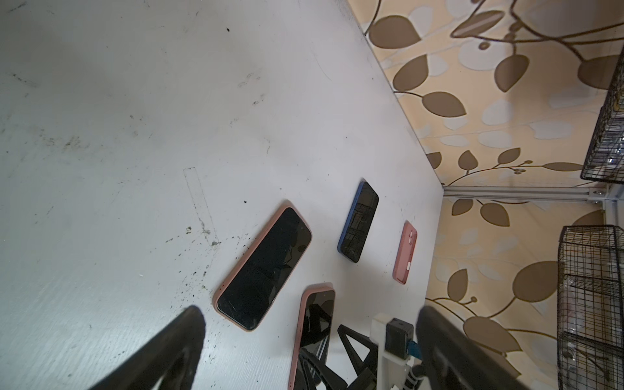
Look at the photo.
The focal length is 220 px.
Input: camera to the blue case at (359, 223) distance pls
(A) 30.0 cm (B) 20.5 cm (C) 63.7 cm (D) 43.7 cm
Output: D
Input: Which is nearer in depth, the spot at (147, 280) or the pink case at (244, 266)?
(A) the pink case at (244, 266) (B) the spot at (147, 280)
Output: B
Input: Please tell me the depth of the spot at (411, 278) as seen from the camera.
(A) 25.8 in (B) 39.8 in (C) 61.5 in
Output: A
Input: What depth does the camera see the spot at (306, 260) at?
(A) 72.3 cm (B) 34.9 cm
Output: B
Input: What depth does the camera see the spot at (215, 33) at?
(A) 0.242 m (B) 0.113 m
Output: A
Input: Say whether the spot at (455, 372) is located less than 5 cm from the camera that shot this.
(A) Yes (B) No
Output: B
